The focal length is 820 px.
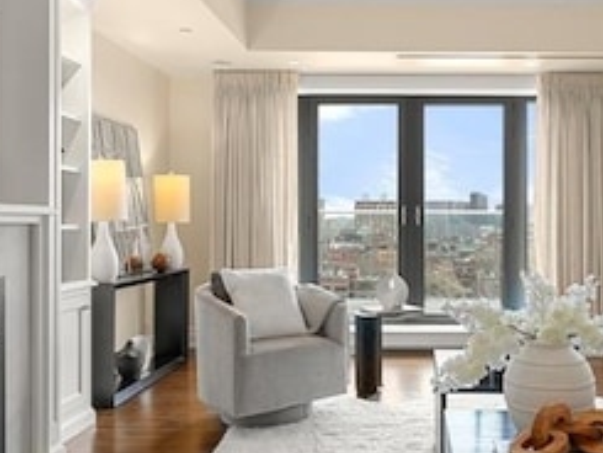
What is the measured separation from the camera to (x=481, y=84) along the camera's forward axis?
6332 millimetres

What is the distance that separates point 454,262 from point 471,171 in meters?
0.75

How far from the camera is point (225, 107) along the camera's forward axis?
6.40 metres

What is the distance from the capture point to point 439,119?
21.5ft

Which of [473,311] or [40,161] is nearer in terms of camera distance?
[473,311]

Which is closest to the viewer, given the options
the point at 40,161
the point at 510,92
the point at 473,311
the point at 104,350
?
the point at 473,311

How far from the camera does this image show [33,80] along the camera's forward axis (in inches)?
152

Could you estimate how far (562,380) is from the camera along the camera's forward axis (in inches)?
92.5

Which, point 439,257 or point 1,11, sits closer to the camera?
point 1,11

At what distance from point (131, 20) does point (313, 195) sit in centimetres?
219

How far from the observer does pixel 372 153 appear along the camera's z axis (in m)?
6.64

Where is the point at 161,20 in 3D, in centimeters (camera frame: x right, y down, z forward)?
(-80, -121, 501)

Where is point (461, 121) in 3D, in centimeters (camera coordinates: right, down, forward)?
(131, -85, 654)

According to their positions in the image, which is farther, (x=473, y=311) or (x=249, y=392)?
(x=249, y=392)

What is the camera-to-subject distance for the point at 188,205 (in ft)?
19.6

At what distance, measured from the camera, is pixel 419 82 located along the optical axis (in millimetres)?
6374

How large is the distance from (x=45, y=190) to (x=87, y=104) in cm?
97

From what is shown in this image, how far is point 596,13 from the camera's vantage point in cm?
530

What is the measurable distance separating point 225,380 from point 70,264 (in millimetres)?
1158

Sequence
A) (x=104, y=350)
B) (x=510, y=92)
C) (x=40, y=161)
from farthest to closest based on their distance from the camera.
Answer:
1. (x=510, y=92)
2. (x=104, y=350)
3. (x=40, y=161)

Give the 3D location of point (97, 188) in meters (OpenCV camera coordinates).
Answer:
(-1.10, -0.21, 4.76)

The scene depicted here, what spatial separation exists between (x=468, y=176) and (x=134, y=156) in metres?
2.57

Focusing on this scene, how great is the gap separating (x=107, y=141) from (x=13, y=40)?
4.97 ft
